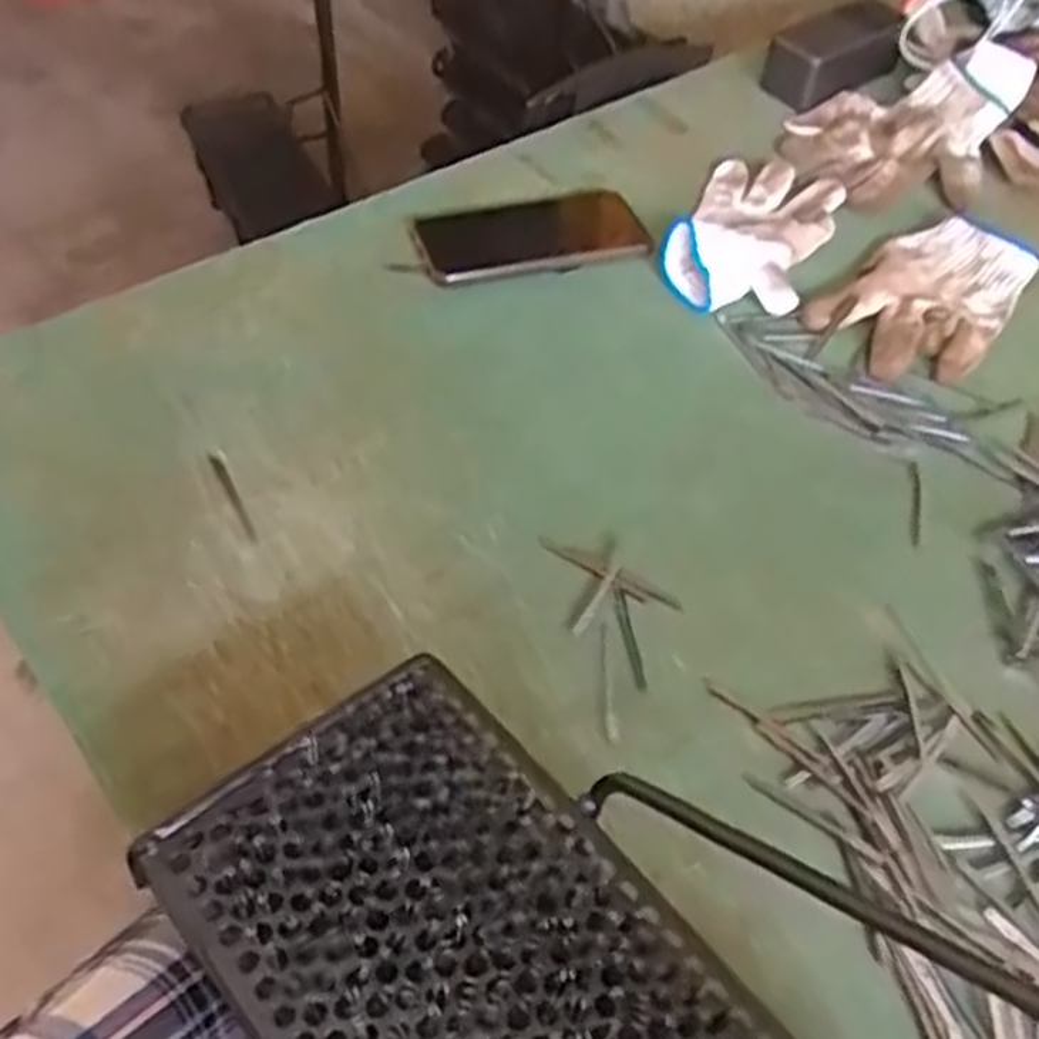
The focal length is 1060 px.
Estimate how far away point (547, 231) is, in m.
0.767
